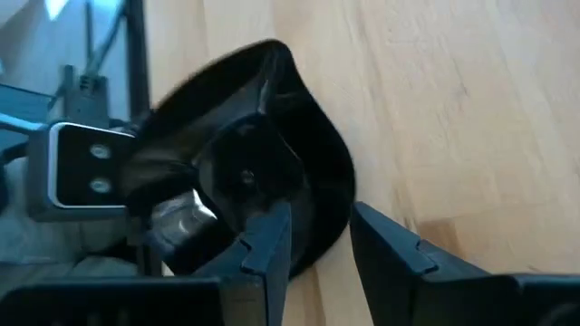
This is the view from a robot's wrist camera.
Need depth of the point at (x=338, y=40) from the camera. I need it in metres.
0.134 m or so.
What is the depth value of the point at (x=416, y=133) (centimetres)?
Looks like 11.5 cm.
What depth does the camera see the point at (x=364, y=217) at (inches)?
Somewhere near 3.5 in.
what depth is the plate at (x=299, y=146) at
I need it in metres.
0.113 m or so.
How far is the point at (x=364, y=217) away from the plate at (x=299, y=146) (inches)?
About 1.5 in apart.
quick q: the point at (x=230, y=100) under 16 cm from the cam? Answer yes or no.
Yes
